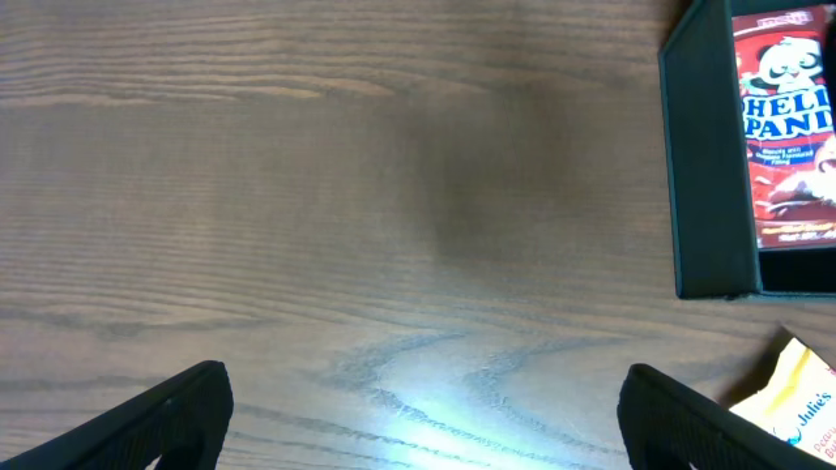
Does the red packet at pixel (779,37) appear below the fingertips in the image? no
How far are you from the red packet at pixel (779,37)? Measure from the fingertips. 11.5in
